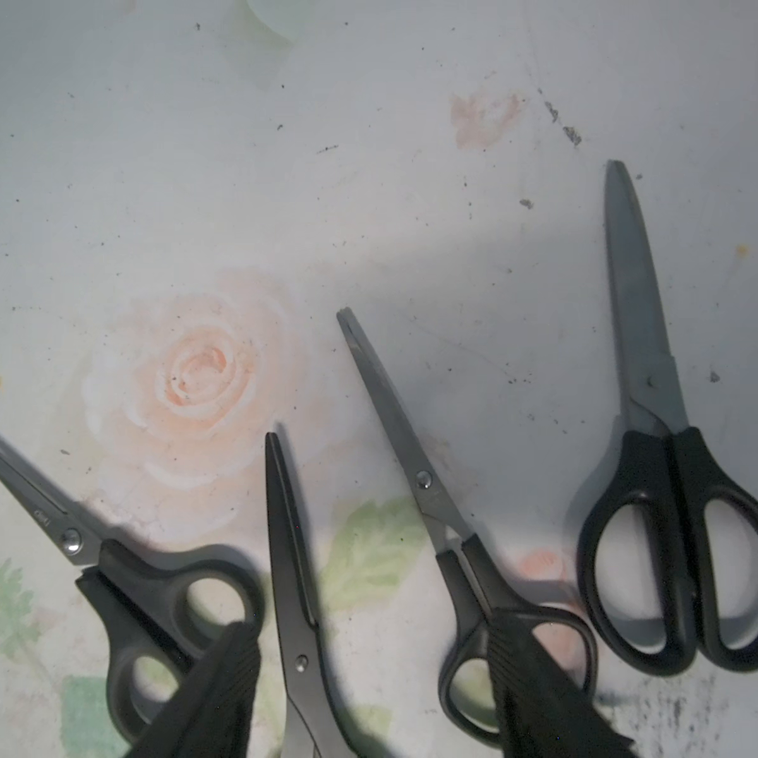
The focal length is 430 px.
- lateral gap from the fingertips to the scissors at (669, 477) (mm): right by 106
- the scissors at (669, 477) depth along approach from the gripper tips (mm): 57
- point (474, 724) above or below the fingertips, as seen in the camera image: below
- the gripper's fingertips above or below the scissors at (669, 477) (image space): below
